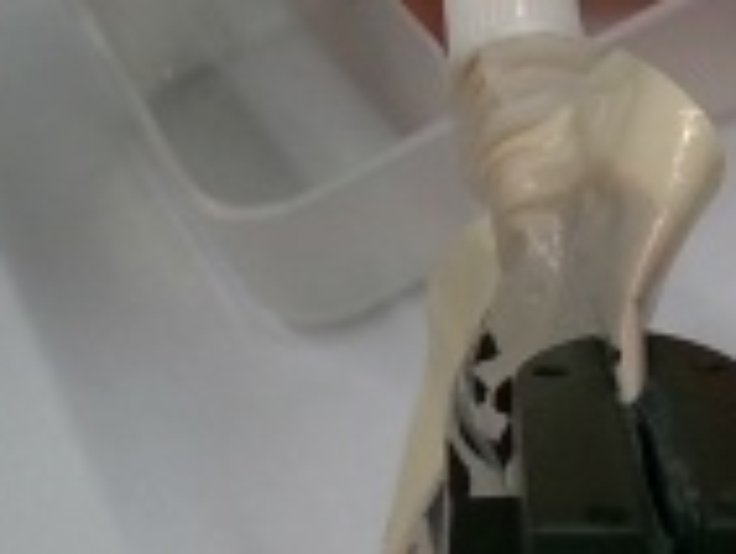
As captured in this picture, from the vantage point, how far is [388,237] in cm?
26.2

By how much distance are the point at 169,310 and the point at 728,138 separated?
0.152 metres

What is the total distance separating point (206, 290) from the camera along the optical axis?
0.303 metres

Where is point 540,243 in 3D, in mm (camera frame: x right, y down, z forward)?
(16, -3, 105)

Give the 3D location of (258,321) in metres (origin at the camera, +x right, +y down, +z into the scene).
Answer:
(-0.026, 0.012, 0.291)

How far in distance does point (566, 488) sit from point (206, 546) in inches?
7.31

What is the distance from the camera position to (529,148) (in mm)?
108

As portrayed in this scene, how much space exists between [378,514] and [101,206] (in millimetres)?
136

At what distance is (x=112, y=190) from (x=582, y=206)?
0.249 meters

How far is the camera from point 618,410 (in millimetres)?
89

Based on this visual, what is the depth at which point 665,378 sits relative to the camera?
9.2 centimetres

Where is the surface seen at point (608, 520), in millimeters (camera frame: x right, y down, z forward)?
(16, 16, 74)

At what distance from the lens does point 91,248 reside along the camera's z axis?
323mm

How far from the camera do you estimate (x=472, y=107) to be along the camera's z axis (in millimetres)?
118

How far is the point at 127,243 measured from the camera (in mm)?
321

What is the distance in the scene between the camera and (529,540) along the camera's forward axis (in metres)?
0.074
